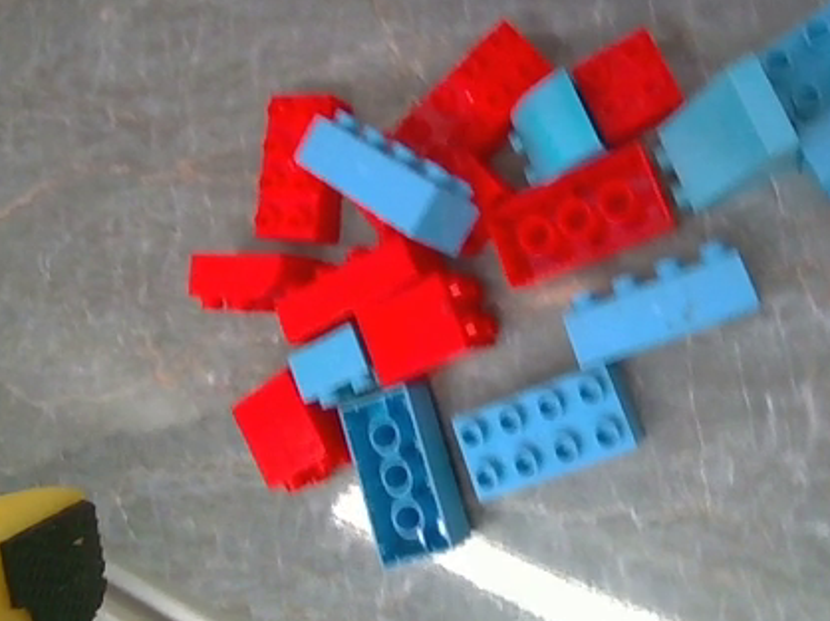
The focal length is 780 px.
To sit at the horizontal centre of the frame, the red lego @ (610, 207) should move left.
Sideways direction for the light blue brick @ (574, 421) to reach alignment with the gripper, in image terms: left.
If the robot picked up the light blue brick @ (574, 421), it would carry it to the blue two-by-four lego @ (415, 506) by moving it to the left in the frame.
